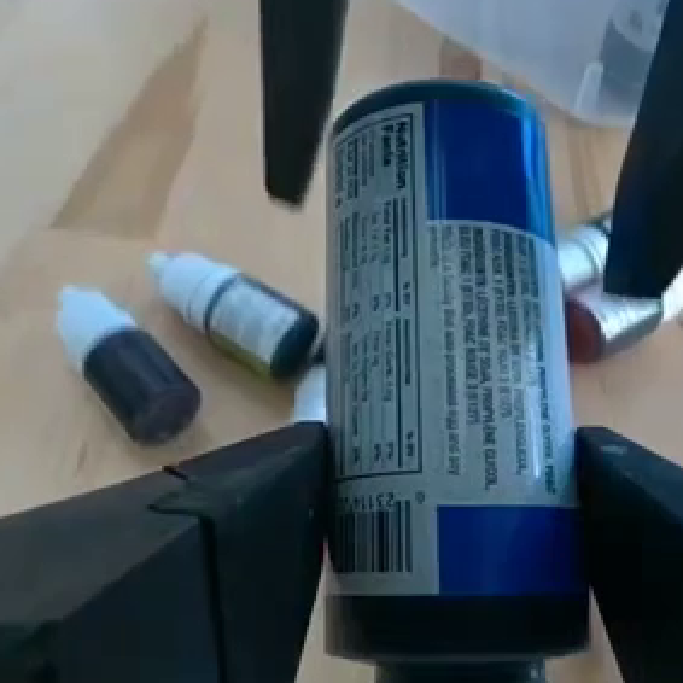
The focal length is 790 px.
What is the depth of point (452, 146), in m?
0.107
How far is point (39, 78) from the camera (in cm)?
27.0
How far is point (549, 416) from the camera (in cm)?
10.0
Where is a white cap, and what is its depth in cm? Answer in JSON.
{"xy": [90, 319], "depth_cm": 18.9}
